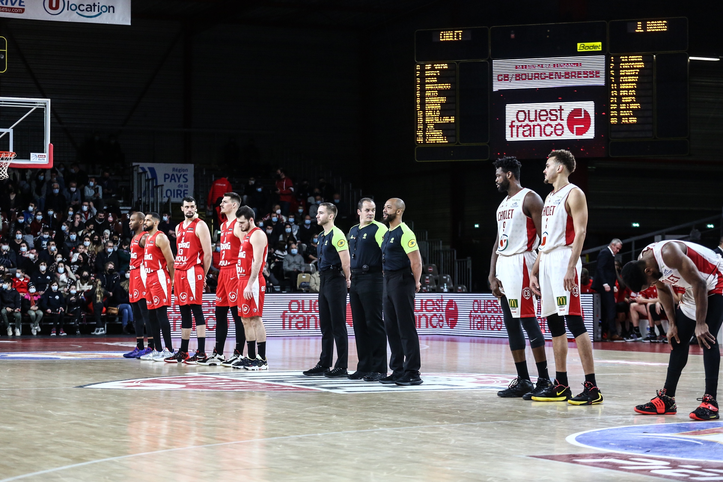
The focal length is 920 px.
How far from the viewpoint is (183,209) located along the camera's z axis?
493 inches

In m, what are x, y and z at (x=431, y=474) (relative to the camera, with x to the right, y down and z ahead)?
(0.38, 1.26, 4.95)

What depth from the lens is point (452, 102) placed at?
20.5m

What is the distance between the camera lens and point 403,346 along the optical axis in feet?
32.1

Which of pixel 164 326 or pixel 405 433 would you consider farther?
pixel 164 326

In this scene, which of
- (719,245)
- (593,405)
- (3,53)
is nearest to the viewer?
(593,405)

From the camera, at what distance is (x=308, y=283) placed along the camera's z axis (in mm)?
22234

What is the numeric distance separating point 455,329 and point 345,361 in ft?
36.8

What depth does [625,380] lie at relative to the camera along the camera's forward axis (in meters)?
10.4

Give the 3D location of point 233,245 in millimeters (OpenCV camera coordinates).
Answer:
(-1666, 60, 11938)

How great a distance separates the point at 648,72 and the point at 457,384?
12291mm

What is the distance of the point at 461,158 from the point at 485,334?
4.06 m

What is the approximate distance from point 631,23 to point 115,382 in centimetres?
1459

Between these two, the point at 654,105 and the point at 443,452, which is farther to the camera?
the point at 654,105

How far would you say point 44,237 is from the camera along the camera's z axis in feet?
70.8

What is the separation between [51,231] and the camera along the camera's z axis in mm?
21734

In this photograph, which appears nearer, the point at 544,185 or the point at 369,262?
the point at 369,262

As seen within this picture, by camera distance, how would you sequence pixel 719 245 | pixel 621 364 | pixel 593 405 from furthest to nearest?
1. pixel 719 245
2. pixel 621 364
3. pixel 593 405

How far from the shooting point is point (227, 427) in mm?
6551

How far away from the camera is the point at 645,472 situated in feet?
16.5

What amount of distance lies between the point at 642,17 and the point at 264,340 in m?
19.9

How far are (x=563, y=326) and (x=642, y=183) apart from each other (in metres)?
20.4

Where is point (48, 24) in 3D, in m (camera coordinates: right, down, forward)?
(-10.27, -7.12, 30.14)
